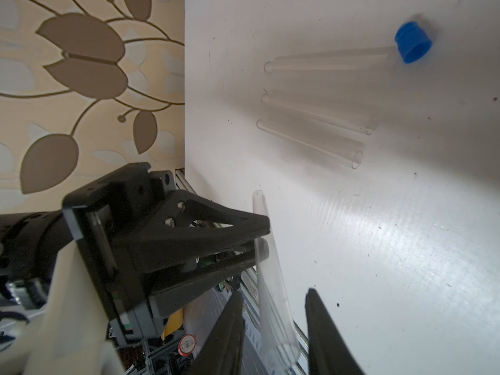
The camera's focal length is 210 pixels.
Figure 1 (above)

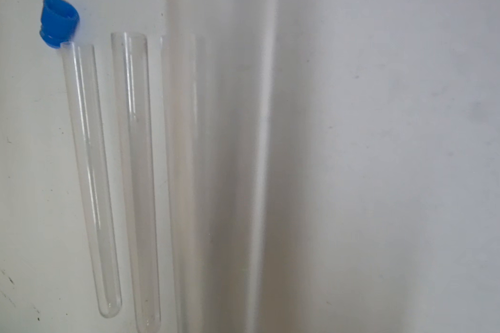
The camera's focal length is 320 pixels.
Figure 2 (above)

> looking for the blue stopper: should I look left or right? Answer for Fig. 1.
right
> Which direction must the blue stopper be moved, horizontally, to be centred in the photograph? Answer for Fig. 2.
right
